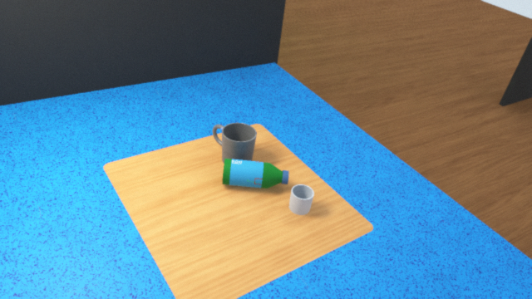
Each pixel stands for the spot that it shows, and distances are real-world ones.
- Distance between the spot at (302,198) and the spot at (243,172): 14 cm
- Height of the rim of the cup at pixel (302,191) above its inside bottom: 4 cm
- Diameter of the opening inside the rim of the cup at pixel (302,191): 4 cm
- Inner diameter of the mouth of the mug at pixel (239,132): 7 cm
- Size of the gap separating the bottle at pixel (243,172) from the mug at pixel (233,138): 2 cm
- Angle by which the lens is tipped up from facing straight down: 55 degrees
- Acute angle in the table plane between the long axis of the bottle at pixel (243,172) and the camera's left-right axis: 1 degree
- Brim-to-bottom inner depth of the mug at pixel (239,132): 7 cm
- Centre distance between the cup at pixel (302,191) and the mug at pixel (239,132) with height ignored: 20 cm
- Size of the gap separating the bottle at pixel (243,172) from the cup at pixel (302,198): 3 cm
